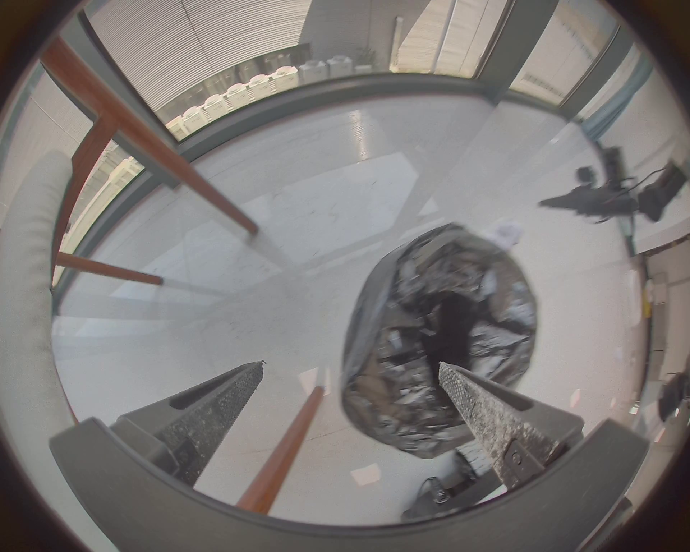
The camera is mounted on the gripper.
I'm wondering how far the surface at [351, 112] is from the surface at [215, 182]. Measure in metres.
0.513 metres.
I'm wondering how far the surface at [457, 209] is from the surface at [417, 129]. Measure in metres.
0.324 metres.
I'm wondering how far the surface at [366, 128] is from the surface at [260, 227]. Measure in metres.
0.461 metres.
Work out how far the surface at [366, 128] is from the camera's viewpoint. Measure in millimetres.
508 millimetres.
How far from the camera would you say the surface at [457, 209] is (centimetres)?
46.3 centimetres.
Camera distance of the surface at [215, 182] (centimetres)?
47.0 centimetres.
